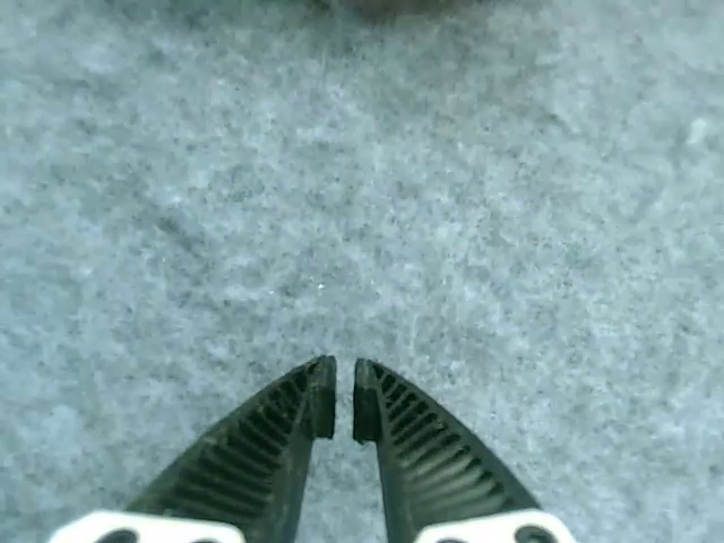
distance the spot at pixel (298, 197) and the spot at pixel (657, 178)
In centimetres, please. Answer: 10.7
distance the spot at pixel (249, 175) and the spot at pixel (596, 31)
In centimetres, please. Answer: 11.5
distance the spot at pixel (542, 421) and the spot at pixel (16, 316)
In centimetres, please. Answer: 14.0
What's the z-distance of the spot at pixel (298, 197) from the camera, in centimetres? Answer: 14.1
Does the spot at pixel (657, 178) lie beyond 30 cm of the camera? Answer: no
How far back from the lens is the spot at pixel (596, 31), in centimetres? Answer: 15.8
Tell me the distance from the camera to the spot at pixel (542, 421). In centimetres, please. Answer: 14.0
Is it the case that the spot at pixel (498, 117) lies farther from the camera than the spot at pixel (16, 316)? Answer: yes
